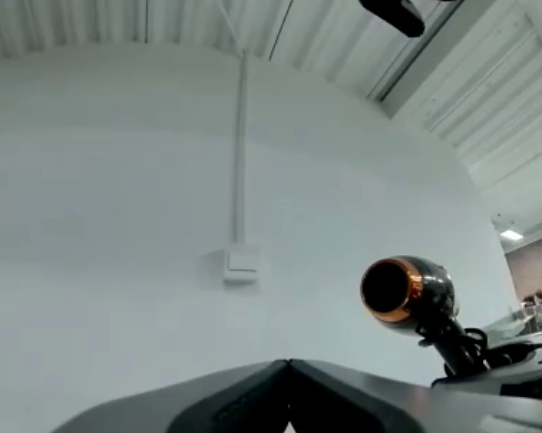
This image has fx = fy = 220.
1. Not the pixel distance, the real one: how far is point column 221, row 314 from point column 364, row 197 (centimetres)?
About 68.9 centimetres.
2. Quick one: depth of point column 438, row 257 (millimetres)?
Around 814 millimetres.
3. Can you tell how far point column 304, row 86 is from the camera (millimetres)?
Around 1176 millimetres.
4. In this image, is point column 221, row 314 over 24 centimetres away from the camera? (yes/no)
Yes.
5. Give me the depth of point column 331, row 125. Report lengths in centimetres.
About 103.3 centimetres from the camera.
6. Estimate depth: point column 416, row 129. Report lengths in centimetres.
Somewhere near 154.5 centimetres.
